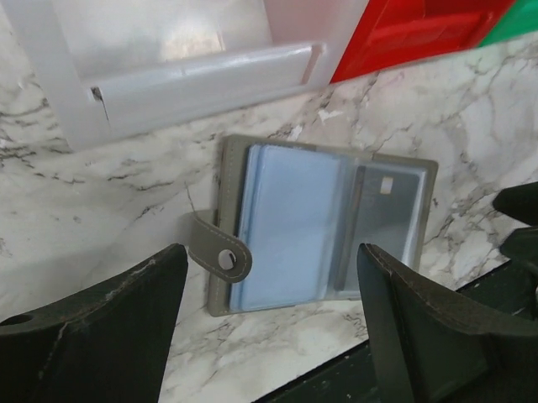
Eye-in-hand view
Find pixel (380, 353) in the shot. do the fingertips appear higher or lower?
higher
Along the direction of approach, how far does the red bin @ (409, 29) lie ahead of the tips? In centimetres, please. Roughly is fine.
11 cm
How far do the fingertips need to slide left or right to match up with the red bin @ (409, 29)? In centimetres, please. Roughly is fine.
right 7 cm
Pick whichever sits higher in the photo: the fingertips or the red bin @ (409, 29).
the red bin @ (409, 29)
